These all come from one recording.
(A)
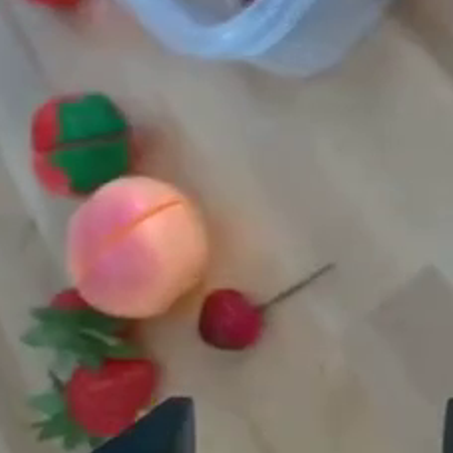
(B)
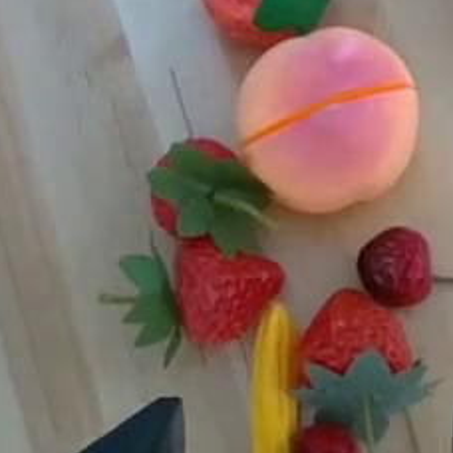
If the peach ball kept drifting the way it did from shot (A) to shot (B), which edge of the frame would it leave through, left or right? right
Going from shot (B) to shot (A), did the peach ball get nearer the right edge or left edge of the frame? left edge
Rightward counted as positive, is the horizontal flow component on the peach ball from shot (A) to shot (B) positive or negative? positive
